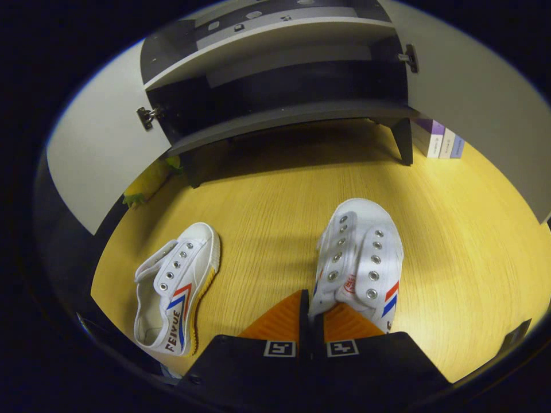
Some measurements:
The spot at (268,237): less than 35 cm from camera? Yes.
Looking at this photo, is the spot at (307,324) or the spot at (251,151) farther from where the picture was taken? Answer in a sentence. The spot at (251,151), it's more distant.
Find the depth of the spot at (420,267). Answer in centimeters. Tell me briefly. Approximately 14.8 cm.
